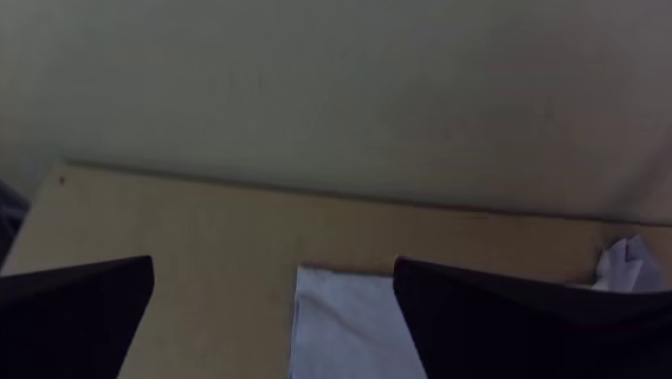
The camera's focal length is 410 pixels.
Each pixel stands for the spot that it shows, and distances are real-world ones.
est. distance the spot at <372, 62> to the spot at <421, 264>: 31.5 centimeters
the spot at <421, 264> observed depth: 9.7 centimeters
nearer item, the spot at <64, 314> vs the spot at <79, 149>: The spot at <64, 314>
